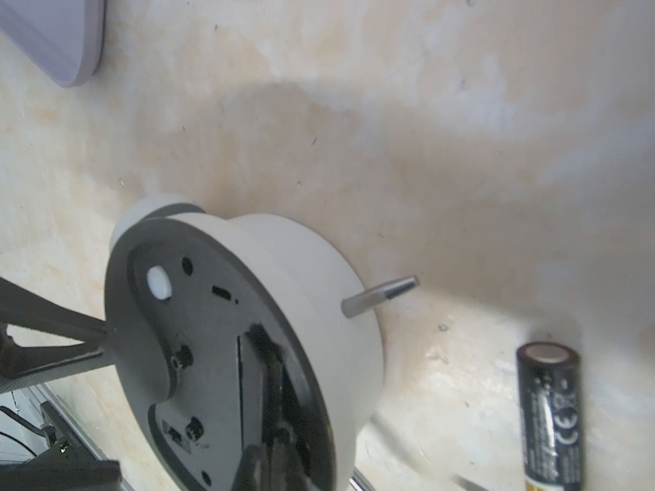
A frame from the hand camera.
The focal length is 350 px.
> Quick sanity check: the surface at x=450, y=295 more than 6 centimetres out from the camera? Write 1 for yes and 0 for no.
1
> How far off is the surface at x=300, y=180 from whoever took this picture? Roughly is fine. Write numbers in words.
Fourteen centimetres.
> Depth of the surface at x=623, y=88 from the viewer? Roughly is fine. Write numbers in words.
Nine centimetres.
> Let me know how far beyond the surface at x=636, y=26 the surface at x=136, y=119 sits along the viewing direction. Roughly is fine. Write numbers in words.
Ten centimetres.
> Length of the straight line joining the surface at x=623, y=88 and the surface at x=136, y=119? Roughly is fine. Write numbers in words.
Twenty centimetres.
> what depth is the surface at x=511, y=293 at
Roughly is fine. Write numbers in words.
Eleven centimetres.
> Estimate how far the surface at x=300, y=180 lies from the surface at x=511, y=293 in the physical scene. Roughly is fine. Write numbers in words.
Eight centimetres.
